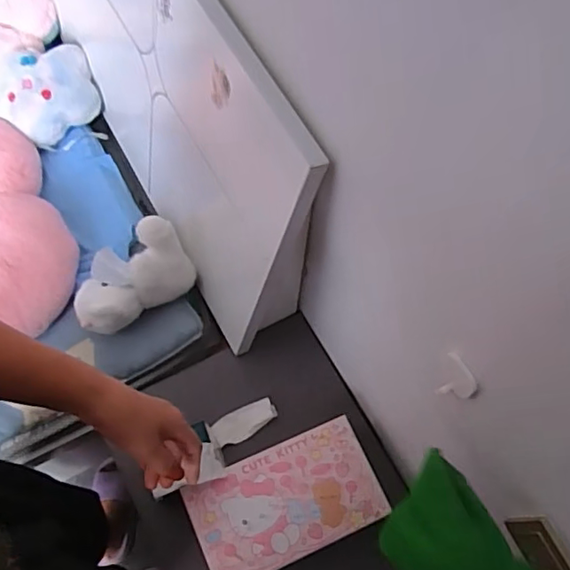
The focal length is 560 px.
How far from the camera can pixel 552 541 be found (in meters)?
0.50

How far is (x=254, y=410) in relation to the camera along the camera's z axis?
0.93 m

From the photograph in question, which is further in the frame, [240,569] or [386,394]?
[386,394]

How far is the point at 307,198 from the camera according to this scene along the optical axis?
0.65 meters

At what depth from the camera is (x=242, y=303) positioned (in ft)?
3.90

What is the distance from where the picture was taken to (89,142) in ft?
3.93

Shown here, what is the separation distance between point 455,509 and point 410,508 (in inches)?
1.86

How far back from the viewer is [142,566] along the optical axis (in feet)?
3.96

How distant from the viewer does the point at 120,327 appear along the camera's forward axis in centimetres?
96.1

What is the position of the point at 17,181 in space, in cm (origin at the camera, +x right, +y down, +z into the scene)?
(-50.0, -18.5, 108.6)

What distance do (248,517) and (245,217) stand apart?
59.2 centimetres

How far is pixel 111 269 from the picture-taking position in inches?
36.53

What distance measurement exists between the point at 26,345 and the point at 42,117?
0.86 meters

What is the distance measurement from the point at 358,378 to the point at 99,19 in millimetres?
983

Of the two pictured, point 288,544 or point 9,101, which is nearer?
point 288,544

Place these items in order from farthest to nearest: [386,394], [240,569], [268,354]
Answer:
[268,354] > [386,394] > [240,569]

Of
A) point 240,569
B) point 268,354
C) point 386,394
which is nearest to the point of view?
point 240,569

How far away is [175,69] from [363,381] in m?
0.92

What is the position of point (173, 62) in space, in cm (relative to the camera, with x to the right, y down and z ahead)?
(-26.6, -51.9, 141.9)

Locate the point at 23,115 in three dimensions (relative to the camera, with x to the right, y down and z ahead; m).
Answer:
(-0.519, -0.326, 1.170)

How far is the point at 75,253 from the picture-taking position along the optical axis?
1.03m

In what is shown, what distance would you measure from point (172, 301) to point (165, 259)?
105 mm

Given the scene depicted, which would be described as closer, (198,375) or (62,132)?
(198,375)
